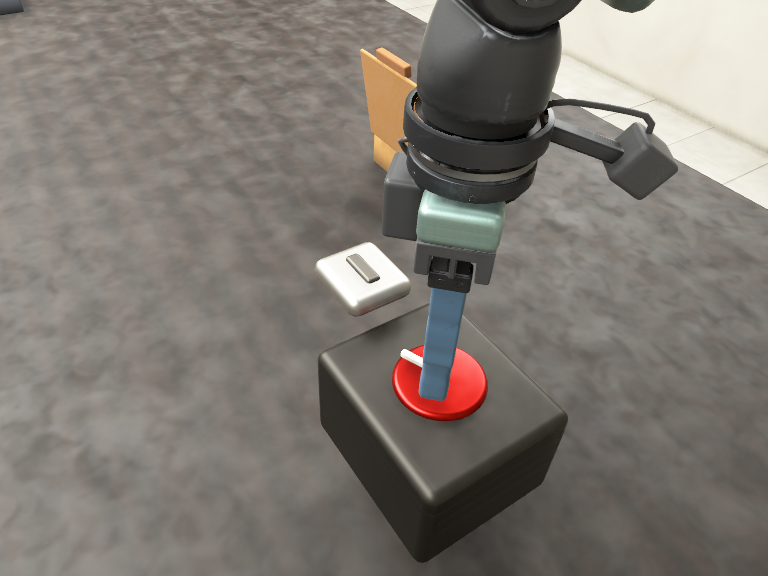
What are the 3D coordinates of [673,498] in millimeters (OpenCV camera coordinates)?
(241, 175, 510)

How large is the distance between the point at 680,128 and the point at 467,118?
8.986ft

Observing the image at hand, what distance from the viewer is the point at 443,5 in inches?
10.30

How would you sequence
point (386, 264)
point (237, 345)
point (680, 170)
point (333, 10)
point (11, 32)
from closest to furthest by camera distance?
point (386, 264), point (237, 345), point (680, 170), point (11, 32), point (333, 10)

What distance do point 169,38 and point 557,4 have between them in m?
1.124

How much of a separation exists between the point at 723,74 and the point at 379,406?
8.958 ft

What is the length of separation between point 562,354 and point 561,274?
127 mm

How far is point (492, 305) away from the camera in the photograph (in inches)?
26.43

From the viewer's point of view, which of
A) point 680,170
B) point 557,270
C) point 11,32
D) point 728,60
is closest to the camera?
point 557,270

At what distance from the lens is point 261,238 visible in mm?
740

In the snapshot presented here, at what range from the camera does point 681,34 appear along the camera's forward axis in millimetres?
2622

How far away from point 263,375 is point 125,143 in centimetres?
49.4

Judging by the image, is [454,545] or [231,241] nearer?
[454,545]

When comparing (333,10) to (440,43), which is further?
(333,10)

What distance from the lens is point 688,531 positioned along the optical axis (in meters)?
0.489

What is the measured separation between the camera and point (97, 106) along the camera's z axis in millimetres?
965

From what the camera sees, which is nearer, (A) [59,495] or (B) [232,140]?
(A) [59,495]

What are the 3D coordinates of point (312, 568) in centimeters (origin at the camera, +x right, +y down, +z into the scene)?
(-5.3, 20.9, 45.6)

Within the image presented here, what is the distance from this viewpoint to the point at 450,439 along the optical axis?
38.5 cm

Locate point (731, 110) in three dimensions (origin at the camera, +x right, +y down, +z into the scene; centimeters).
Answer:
(145.2, -74.2, 255.8)

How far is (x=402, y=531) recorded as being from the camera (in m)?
0.411

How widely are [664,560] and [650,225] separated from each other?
17.85 inches

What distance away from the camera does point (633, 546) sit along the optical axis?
18.84 inches
